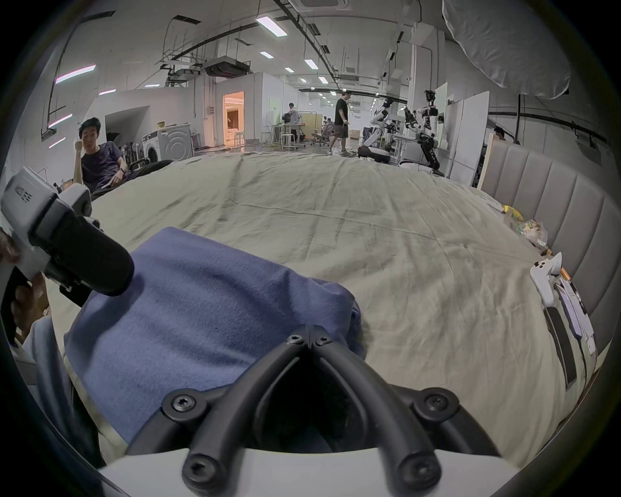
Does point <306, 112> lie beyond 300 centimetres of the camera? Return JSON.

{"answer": true}

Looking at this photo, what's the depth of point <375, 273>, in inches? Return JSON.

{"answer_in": 7.6}

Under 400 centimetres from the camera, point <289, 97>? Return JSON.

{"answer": false}

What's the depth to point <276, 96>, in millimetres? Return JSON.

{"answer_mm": 5550}

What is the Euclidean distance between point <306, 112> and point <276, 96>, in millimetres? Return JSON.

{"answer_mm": 1569}

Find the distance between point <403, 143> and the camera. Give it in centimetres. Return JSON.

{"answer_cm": 338.3}

